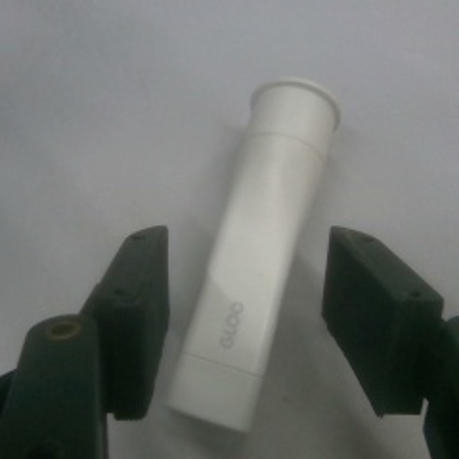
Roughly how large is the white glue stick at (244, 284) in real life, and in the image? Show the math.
True size ≈ 8.7 cm
Opposite edges: (205, 419), (303, 81)
Apparent size = √((303 − 205)² + (419 − 81)²) = 352 px
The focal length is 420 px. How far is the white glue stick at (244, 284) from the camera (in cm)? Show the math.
Distance = focal length × true size / apparent size = 420 × 8.7 / 352 = 10.4 cm
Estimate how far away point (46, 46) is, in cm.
16.0
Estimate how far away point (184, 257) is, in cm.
12.1
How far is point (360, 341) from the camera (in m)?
0.079
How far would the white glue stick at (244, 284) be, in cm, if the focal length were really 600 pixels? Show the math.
Distance = focal length × true size / apparent size = 600 × 8.7 / 352 = 14.8 cm
